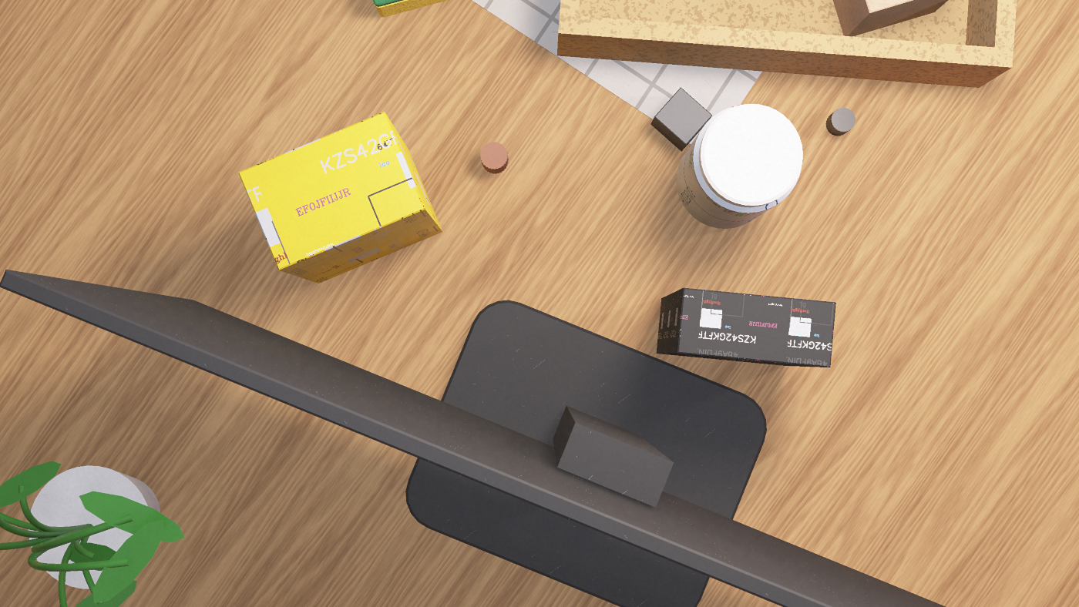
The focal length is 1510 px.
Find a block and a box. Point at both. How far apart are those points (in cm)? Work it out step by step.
Block: at (680, 119), depth ≈ 103.2 cm
Box: at (341, 201), depth ≈ 90.0 cm
Difference in the image plane ≈ 22.5 cm
Depth difference = 103.2 - 90.0 = 13.2 cm
Total distance = √(difference in the image plane² + depth difference²) = √(22.5² + 13.2²) = 26.1 cm
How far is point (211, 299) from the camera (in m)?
1.063
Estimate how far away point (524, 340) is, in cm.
105.2
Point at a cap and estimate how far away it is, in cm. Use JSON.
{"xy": [494, 157], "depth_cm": 104.0}
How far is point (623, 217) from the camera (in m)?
1.065
